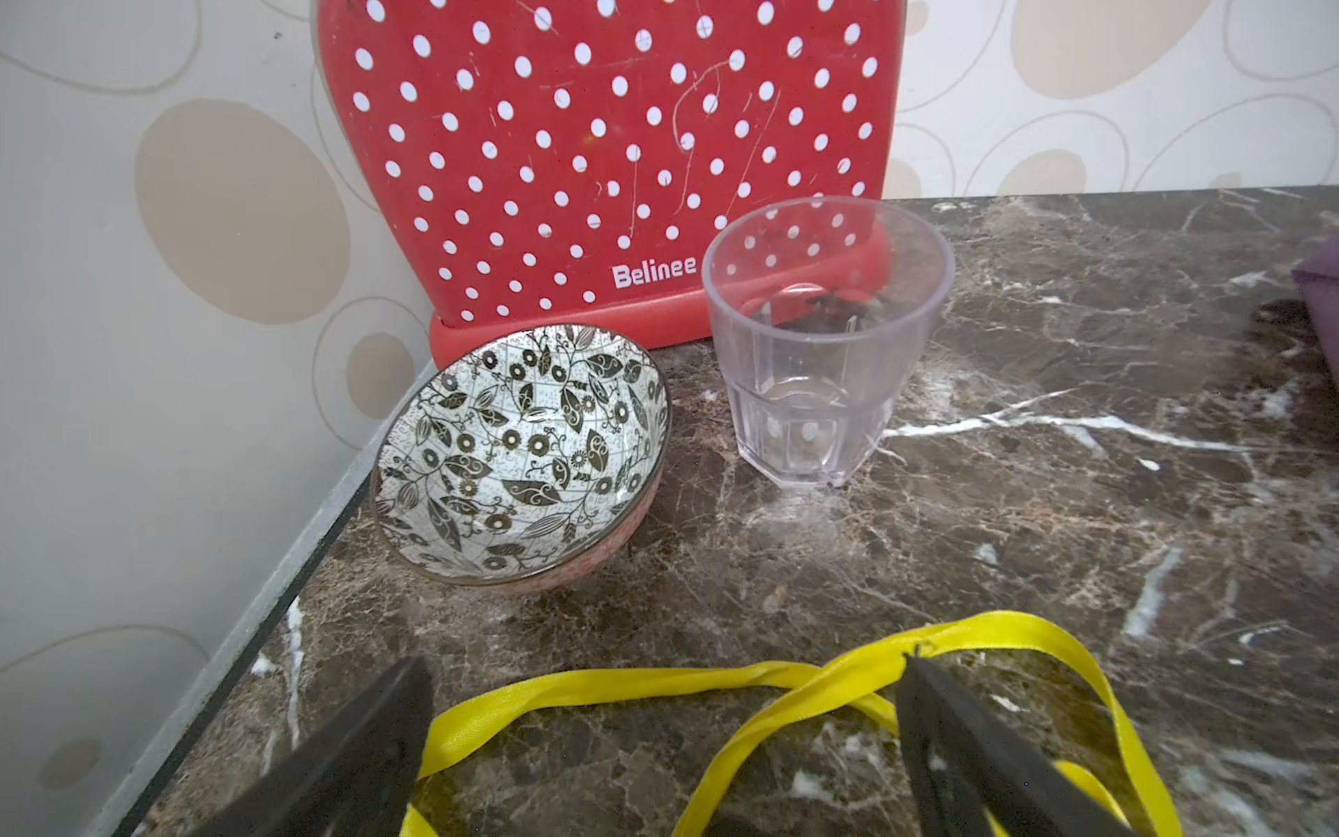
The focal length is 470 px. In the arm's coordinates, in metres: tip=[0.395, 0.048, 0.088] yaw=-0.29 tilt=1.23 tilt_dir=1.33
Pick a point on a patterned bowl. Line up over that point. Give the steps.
Patterned bowl: at (523, 448)
Going straight down, the gripper lands at: (700, 762)
Error right in the image ≈ -0.078 m
Error up in the image ≈ 0.120 m
Image right, in the arm's axes = (cos(yaw), sin(yaw)) = (cos(-0.29), sin(-0.29)) = (0.958, -0.286)
Image up, in the arm's axes = (-sin(yaw), cos(yaw)) = (0.286, 0.958)
Move = error right × image right + error up × image up = -0.078 × (0.958, -0.286) + 0.120 × (0.286, 0.958) = (-0.040, 0.137) m
Goal = tip + move = (0.395, 0.048) + (-0.040, 0.137) = (0.355, 0.185) m
Distance to move = √((-0.040)² + 0.137²) = 0.143 m
Lined up to begin with (within 0.02 m)? 0.143 ≥ 0.02, so no
